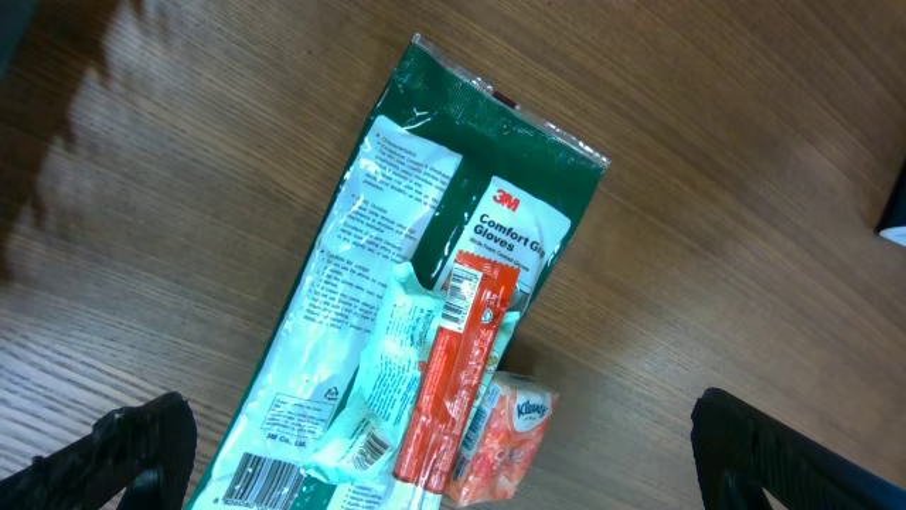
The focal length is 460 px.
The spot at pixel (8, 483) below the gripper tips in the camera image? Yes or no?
Yes.
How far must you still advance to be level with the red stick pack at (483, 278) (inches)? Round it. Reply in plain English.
Estimated 5 inches.
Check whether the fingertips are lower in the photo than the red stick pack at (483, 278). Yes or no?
Yes.
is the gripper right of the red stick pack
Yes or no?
no
